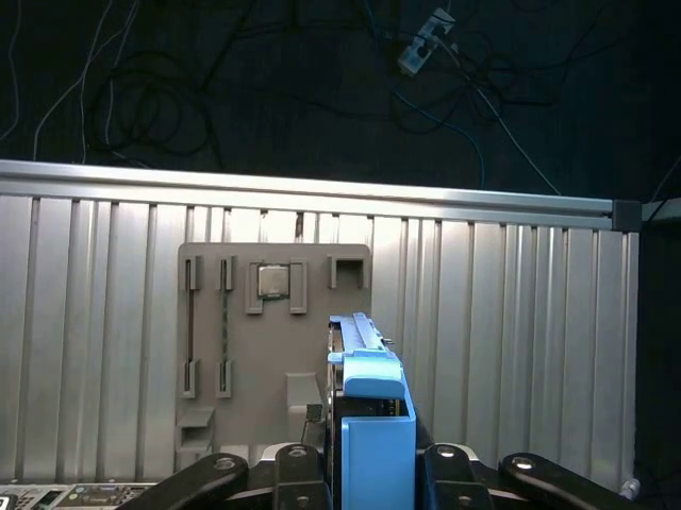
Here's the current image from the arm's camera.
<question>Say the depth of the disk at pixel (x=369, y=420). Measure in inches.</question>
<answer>roughly 4.3 inches</answer>
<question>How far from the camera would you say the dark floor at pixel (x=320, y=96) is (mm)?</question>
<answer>roughly 1321 millimetres</answer>
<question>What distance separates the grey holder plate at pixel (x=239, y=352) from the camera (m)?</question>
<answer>roughly 0.452 metres</answer>
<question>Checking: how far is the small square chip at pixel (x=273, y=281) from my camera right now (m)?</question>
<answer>roughly 0.451 metres</answer>
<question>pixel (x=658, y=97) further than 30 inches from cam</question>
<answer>yes</answer>
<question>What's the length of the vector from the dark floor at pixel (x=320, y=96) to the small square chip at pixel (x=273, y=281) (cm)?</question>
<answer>roughly 102.4 centimetres</answer>
